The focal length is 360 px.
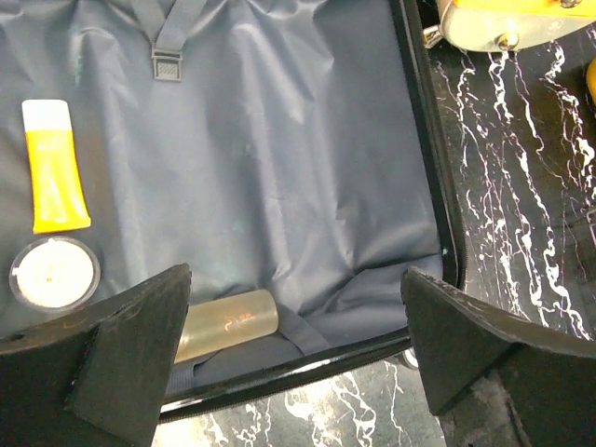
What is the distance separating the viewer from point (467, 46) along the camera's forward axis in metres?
0.45

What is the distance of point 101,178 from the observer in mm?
329

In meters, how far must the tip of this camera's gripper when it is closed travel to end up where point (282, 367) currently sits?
0.15

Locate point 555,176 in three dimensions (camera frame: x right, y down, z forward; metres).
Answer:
(0.367, -0.073, 0.515)

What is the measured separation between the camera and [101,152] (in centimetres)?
32.9

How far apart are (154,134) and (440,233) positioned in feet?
0.93

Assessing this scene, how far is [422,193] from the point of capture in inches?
13.14

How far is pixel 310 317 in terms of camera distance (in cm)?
35.1

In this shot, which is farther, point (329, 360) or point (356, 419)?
point (356, 419)

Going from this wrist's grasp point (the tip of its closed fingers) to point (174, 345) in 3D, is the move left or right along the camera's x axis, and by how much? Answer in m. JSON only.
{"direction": "left", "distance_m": 0.043}

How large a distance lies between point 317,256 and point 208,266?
0.369 feet

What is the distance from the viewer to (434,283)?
11.9 cm

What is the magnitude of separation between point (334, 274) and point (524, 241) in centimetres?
28.5

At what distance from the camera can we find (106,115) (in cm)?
33.0

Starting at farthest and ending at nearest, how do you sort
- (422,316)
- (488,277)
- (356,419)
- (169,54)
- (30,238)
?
(488,277)
(356,419)
(169,54)
(30,238)
(422,316)

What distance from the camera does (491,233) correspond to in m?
0.47

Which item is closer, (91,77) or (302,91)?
(91,77)

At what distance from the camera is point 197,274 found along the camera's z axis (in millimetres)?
353

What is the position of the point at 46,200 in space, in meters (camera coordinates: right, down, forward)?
(-0.224, -0.023, 0.318)

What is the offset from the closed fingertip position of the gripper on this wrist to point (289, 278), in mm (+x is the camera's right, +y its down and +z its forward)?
(-8, 33, 215)

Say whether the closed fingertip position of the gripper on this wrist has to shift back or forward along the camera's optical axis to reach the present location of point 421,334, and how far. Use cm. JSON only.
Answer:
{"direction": "back", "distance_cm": 2.5}

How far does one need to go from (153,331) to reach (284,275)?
0.26 m

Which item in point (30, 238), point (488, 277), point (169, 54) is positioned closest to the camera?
point (30, 238)

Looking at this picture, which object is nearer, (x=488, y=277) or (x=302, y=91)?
(x=302, y=91)

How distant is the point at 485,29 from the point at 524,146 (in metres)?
0.18

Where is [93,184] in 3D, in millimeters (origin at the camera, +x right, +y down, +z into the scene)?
(-188, -39, 330)
